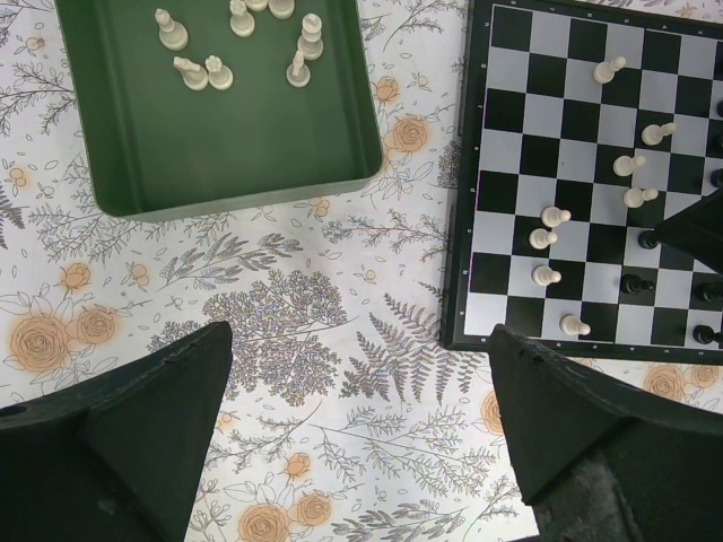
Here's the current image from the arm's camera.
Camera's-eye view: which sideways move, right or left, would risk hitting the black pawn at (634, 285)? right
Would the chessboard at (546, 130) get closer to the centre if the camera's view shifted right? yes
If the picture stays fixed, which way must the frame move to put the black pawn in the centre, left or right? right
